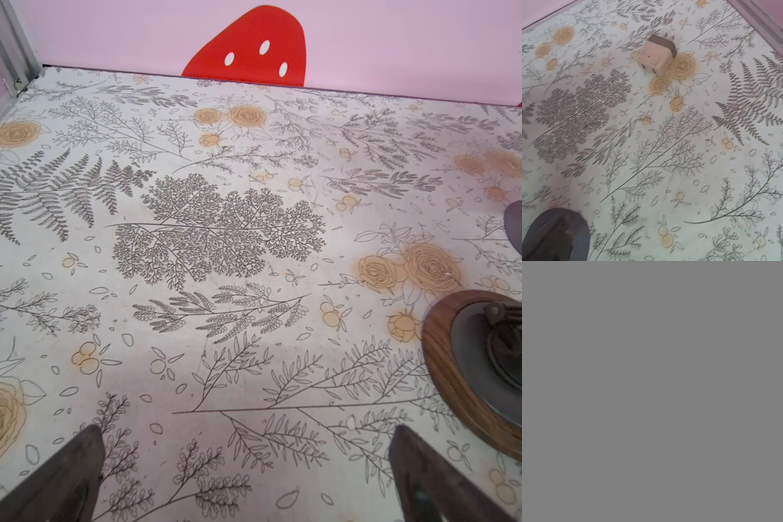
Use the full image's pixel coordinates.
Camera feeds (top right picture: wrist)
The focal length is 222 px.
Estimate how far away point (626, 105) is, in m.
0.307
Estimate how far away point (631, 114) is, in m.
0.301
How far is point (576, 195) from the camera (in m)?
0.268
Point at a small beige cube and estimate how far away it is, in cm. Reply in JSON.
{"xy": [656, 54], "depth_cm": 30.2}
